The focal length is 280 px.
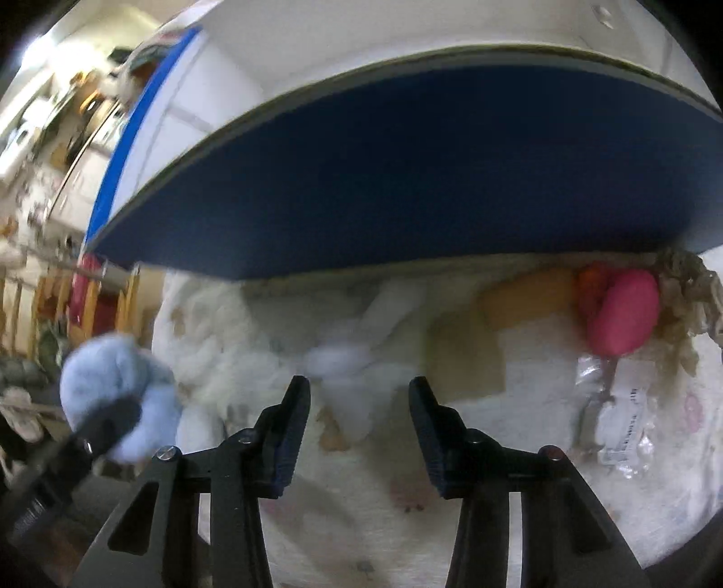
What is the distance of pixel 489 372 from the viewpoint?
0.117 m

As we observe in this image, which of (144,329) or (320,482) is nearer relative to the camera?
(320,482)

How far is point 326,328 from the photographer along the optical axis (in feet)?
0.503

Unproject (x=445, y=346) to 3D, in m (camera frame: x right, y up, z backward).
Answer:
(0.041, -0.015, -0.127)

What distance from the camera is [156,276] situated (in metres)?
1.235

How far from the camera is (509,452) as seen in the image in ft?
0.230

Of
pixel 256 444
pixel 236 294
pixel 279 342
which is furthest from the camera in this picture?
pixel 236 294

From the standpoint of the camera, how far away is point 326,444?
0.140m

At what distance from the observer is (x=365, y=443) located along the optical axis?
132mm

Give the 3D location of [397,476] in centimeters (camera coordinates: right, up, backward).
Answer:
(1.9, -8.1, -12.1)

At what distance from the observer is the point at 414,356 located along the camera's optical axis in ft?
0.435

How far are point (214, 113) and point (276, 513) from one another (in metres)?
0.277

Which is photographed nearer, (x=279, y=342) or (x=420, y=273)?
(x=420, y=273)

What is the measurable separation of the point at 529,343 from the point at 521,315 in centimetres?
1.3

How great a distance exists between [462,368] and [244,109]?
0.812 feet

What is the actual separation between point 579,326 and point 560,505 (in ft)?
0.292

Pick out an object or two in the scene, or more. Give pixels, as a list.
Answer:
- pink toy [626, 319]
- label [626, 434]

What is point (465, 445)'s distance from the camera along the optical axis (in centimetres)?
7.4
